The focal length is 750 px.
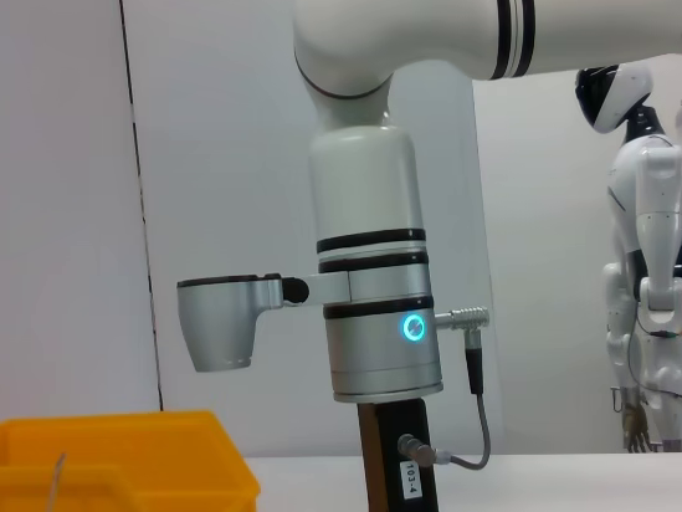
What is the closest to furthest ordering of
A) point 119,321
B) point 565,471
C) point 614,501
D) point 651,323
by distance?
1. point 614,501
2. point 565,471
3. point 119,321
4. point 651,323

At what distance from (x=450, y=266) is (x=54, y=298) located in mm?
414

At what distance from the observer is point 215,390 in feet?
2.918

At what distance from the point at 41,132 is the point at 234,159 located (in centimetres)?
22.2

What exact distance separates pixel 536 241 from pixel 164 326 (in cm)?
180.2

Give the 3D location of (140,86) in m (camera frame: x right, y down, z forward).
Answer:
(-0.232, -0.197, 0.877)

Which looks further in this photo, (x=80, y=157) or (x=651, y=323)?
(x=651, y=323)

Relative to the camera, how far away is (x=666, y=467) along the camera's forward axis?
715mm

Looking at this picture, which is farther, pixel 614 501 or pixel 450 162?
pixel 450 162

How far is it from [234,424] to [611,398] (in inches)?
73.88

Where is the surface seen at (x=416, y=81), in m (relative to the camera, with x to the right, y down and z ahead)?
(0.083, -0.192, 0.834)

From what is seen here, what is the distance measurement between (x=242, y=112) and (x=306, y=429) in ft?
1.223

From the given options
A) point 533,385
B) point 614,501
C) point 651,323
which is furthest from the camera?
point 533,385

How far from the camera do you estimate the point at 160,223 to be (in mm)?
884

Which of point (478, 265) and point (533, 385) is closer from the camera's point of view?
point (478, 265)

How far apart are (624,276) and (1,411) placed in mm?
1856

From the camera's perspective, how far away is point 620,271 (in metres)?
2.179

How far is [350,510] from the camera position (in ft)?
2.228

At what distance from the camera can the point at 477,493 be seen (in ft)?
2.258

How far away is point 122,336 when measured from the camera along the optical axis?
82.5 centimetres

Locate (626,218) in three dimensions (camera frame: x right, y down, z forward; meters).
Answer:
(0.733, -0.097, 1.980)

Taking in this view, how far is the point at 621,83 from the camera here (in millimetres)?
2050

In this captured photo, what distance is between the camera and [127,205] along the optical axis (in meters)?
0.856
